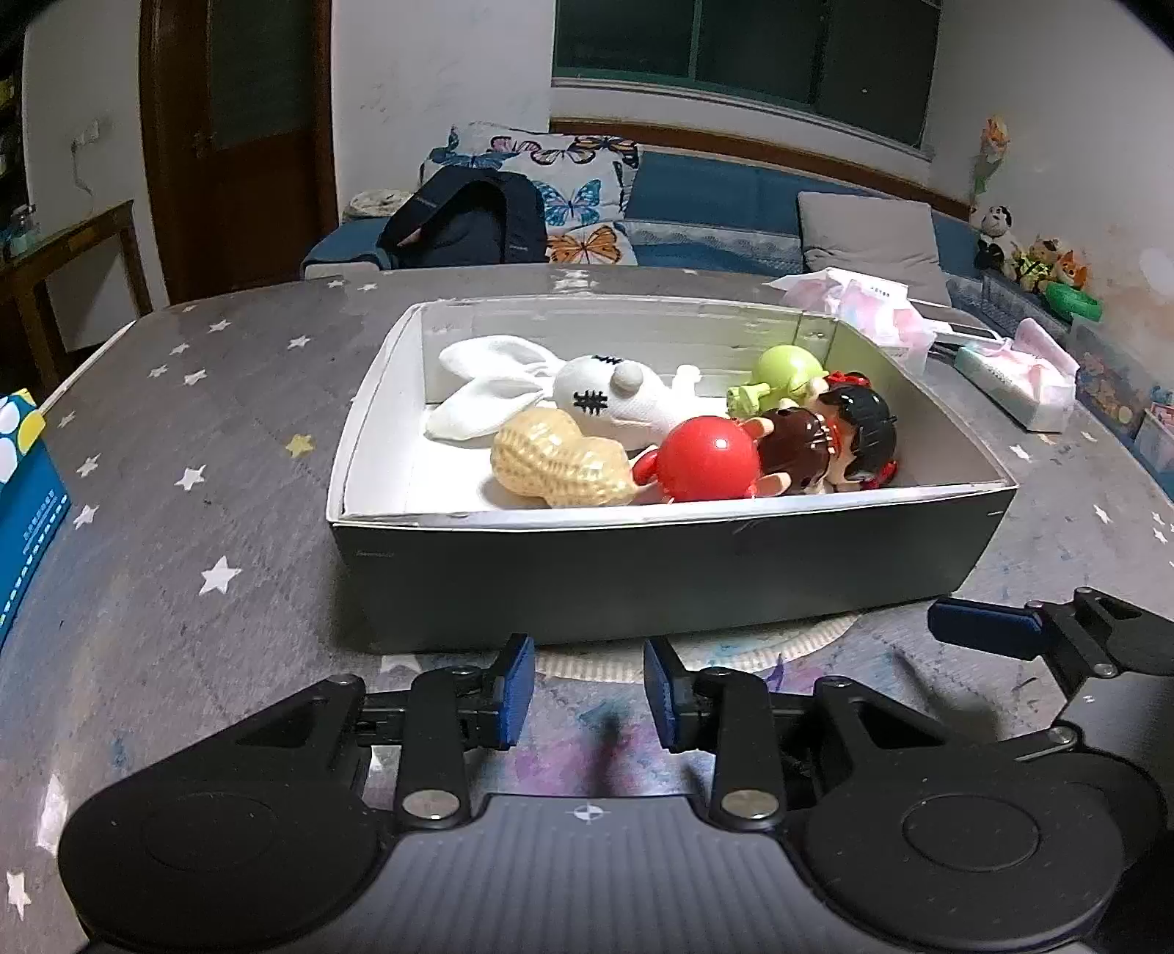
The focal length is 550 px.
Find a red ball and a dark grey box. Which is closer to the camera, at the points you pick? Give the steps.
Red ball: pixel (709, 459), depth ≈ 24.1 cm
Dark grey box: pixel (661, 580), depth ≈ 18.7 cm
Compare the depths: 18.7 < 24.1
Closer: dark grey box
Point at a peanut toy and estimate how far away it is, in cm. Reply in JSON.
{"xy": [558, 459], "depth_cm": 24.3}
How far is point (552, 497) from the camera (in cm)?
24.4
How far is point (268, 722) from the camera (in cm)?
7.5
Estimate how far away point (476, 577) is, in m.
0.174
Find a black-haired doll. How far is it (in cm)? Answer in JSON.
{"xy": [844, 437], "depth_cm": 25.7}
